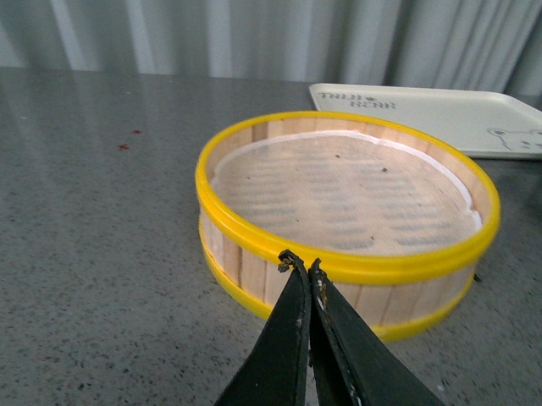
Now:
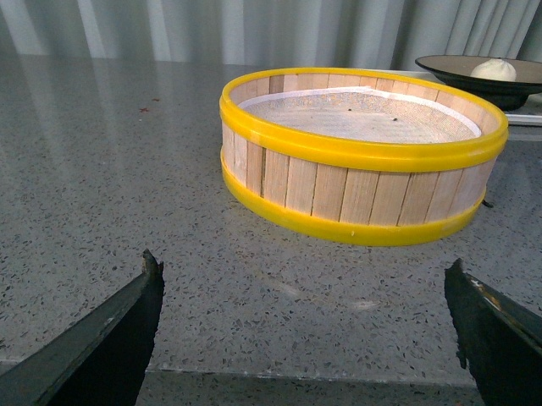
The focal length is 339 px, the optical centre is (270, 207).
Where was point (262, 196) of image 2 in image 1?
[240, 287]
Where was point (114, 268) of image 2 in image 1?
[81, 387]
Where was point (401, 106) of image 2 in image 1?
[391, 153]
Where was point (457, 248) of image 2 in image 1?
[443, 343]
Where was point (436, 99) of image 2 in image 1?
[427, 151]
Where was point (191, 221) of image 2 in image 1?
[166, 312]
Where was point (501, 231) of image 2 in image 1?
[489, 315]
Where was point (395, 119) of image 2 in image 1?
[384, 170]
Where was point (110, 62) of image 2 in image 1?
[90, 76]
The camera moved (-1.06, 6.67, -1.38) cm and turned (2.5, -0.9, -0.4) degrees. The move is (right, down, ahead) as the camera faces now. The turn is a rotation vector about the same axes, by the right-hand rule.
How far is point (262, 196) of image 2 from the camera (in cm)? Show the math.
Same point in image 1: (240, 287)
Lens distortion: small
Corrected for the turn = (240, 287) rotated by (-2.5, 0.9, 0.4) degrees = (244, 302)
Disparity in y = 302 − 196 = 106 px
Pixels from centre = 302 − 207 = 95 px
Depth = (focal length × move down − pixels from centre × move ahead) ÷ disparity = (339 × 6.67 − 95 × (-1.38)) ÷ 106 = (2261.13 − (-131.1)) ÷ 106 = 2392.23 ÷ 106 = 22.6 cm
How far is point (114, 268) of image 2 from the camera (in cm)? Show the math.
Same point in image 1: (81, 387)
Lens distortion: small
Corrected for the turn = (81, 387) rotated by (-2.5, 0.9, 0.4) degrees = (82, 403)
Disparity in y = 403 − 268 = 135 px
Pixels from centre = 403 − 207 = 196 px
Depth = (focal length × move down − pixels from centre × move ahead) ÷ disparity = (339 × 6.67 − 196 × (-1.38)) ÷ 135 = (2261.13 − (-270.48)) ÷ 135 = 2531.61 ÷ 135 = 18.8 cm
